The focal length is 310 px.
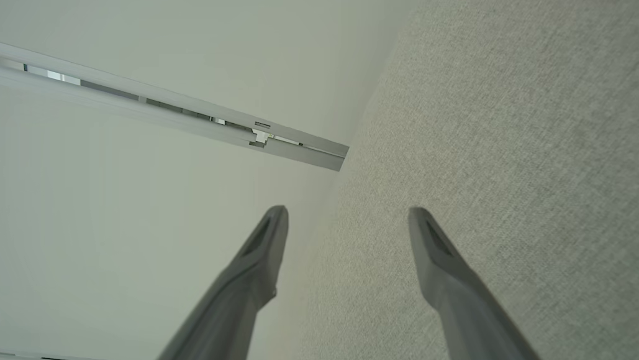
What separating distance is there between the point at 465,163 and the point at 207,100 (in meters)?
0.628

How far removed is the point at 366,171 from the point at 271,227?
247 millimetres

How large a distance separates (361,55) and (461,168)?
53.8 centimetres

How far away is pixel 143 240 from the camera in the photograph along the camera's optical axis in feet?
2.787

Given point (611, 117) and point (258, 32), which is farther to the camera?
point (258, 32)

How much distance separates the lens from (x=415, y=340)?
0.633 feet

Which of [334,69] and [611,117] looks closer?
[611,117]

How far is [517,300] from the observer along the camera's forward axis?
0.136 metres

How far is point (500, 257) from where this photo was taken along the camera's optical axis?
0.150m

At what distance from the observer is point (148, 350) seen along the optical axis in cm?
106.1

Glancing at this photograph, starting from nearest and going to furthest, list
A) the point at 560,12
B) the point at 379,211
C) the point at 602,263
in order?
the point at 602,263 → the point at 560,12 → the point at 379,211

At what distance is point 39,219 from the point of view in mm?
788

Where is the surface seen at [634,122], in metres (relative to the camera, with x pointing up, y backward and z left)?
(0.022, -0.108, -0.122)

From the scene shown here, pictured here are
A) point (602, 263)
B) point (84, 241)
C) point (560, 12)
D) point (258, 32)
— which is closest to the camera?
point (602, 263)

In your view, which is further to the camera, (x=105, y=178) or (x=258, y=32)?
(x=105, y=178)

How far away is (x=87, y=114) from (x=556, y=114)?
827 mm

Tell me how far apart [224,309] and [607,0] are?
0.197m

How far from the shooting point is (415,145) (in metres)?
0.249

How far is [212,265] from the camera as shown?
0.913m

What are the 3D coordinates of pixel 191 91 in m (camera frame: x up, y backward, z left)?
(0.190, -0.683, 0.274)

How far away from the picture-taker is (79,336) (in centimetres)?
98.0

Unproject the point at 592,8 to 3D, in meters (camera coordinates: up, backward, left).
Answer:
(0.081, -0.134, -0.128)

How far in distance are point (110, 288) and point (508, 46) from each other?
1105 mm
